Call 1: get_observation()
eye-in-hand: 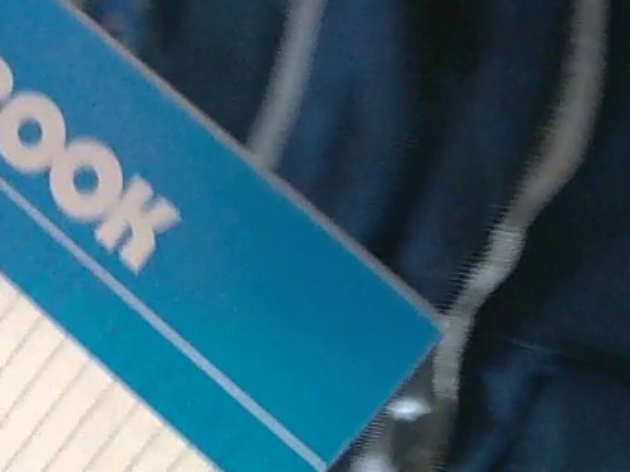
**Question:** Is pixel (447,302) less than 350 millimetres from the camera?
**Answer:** Yep

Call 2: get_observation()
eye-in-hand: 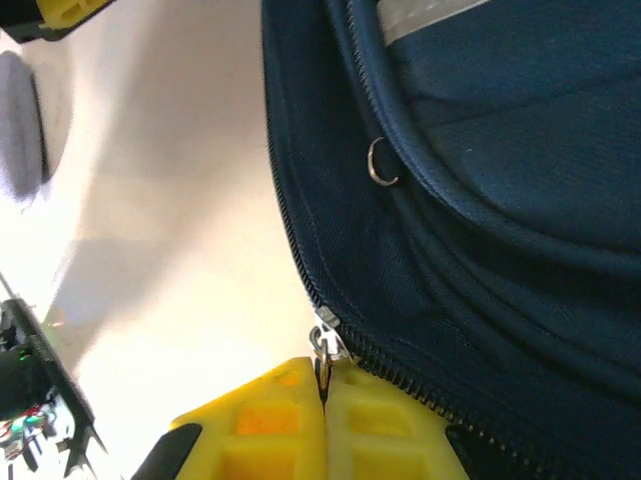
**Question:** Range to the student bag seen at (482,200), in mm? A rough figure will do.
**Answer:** 119 millimetres from the camera.

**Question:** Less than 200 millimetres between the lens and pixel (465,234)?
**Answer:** Yep

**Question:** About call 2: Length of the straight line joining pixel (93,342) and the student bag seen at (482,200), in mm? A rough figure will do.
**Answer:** roughly 314 millimetres

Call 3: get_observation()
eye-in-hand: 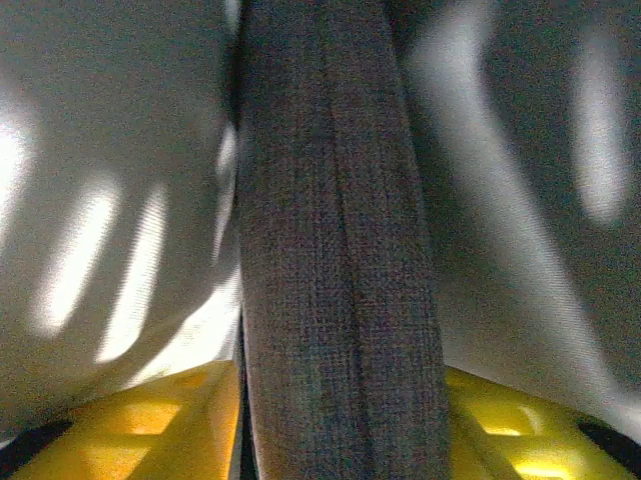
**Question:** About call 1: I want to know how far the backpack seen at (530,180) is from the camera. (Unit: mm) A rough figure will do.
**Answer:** 157 millimetres, roughly.

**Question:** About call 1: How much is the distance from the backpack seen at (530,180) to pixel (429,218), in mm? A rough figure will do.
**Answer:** My estimate is 28 millimetres.

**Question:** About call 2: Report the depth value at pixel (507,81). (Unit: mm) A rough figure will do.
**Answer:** Roughly 115 millimetres from the viewpoint.

